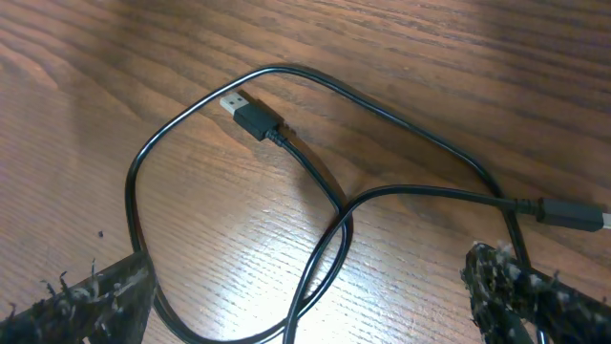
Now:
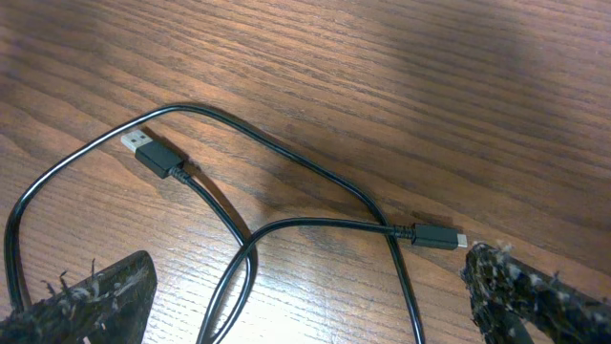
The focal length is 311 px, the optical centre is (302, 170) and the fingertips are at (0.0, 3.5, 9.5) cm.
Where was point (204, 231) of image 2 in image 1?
[299, 195]
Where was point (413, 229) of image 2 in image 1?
[541, 205]
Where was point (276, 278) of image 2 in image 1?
[372, 247]
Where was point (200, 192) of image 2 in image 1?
[296, 156]
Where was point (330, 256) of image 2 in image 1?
[433, 228]
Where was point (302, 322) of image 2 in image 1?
[399, 294]
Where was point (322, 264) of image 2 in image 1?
[423, 236]
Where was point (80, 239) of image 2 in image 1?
[185, 197]
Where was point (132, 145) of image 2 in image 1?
[230, 107]
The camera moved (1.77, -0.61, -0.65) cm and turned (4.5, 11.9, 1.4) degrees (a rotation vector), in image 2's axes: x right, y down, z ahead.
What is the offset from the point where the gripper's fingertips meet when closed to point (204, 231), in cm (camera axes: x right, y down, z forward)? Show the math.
Same point in image 1: (299, 195)
Lens distortion: small
With the camera's turn undone = (299, 195) rotated by (-4.5, -11.9, -1.4) degrees = (234, 222)
Shift in x = 234 − 204 = 30 px
Pixels from centre = 234 − 302 = -68 px
Depth = (focal length × move right − pixels from centre × move ahead) / shift = (311 × 1.77 − (-68) × (-0.65)) / 30 = (550.47 − 44.2) / 30 = 506.27 / 30 = 16.9 cm
Right of the camera = (x − centre x) × depth / focal length = (204 − 302) × 16.9 / 311 = -5.3 cm
Down from the camera = (y − centre y) × depth / focal length = (231 − 170) × 16.9 / 311 = 3.3 cm
From the fingertips = (right, down, depth) − fingertips = (-5.3, 3.3, 16.9) − (0.0, 3.5, 9.5) = (-5.3, -0.2, 7.4) cm
Would closing now pinch that exact spot? no
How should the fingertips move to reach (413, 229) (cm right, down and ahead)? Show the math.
Same point in image 1: (541, 205)
Lens distortion: small
With the camera's turn undone = (541, 205) rotated by (-4.5, -11.9, -1.4) degrees = (454, 220)
Shift in x = 454 − 413 = 41 px
Pixels from centre = 454 − 302 = 152 px
Depth = (focal length × move right − pixels from centre × move ahead) / shift = (311 × 1.77 − 152 × (-0.65)) / 41 = (550.47 − (-98.8)) / 41 = 649.27 / 41 = 15.8 cm
Right of the camera = (x − centre x) × depth / focal length = (413 − 302) × 15.8 / 311 = 5.6 cm
Down from the camera = (y − centre y) × depth / focal length = (229 − 170) × 15.8 / 311 = 3.0 cm
From the fingertips = (right, down, depth) − fingertips = (5.6, 3.0, 15.8) − (0.0, 3.5, 9.5) = (5.6, -0.5, 6.3) cm
Would closing now pinch that exact spot? no
